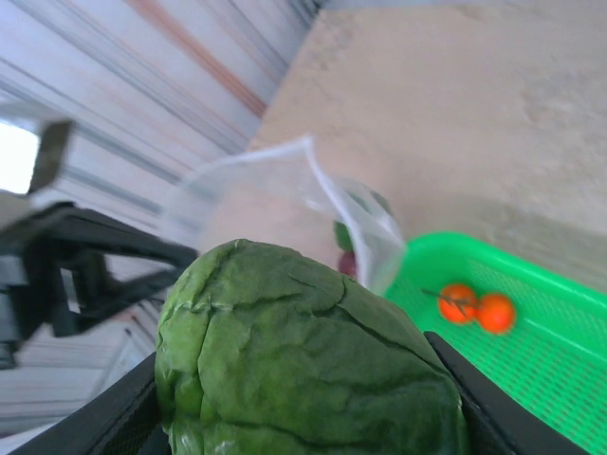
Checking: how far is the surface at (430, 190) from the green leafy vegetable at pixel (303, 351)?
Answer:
0.475 m
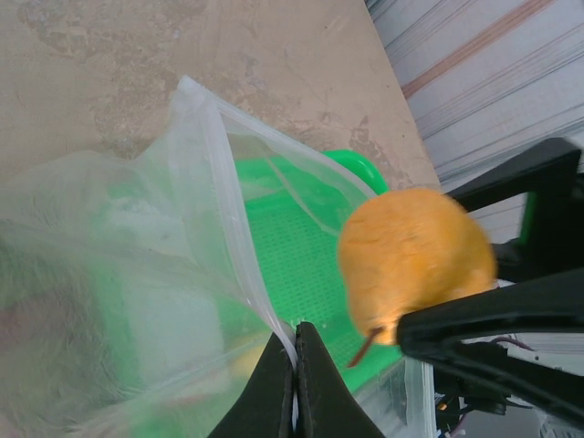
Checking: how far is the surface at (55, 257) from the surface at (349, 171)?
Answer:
0.349 m
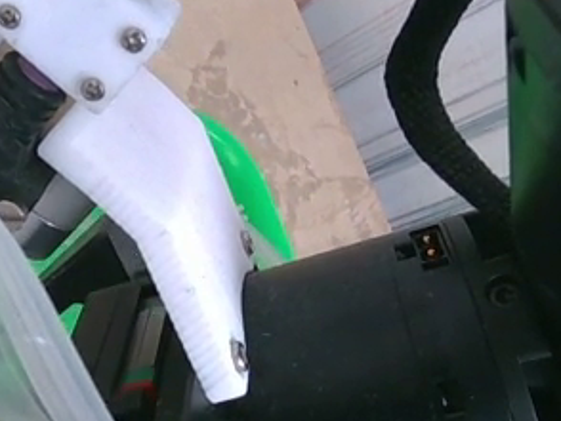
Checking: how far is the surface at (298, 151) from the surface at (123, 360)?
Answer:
0.614 m
